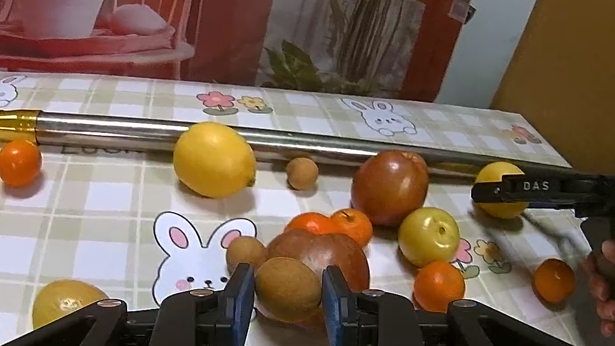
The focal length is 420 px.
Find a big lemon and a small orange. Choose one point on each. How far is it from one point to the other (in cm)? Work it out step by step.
Big lemon: pixel (214, 161), depth ≈ 28.9 cm
Small orange: pixel (354, 221), depth ≈ 29.2 cm
Offset in the image plane ≈ 10.7 cm
Depth offset = 29.2 - 28.9 = 0.3 cm
Total distance = √(offset in the image plane² + depth offset²) = √(10.7² + 0.3²) = 10.7 cm
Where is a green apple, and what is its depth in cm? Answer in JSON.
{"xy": [428, 231], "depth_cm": 28.2}
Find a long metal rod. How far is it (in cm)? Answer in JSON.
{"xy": [2, 125], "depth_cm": 29.3}
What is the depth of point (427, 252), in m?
0.280
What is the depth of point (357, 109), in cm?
50.1
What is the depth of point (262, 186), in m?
0.340
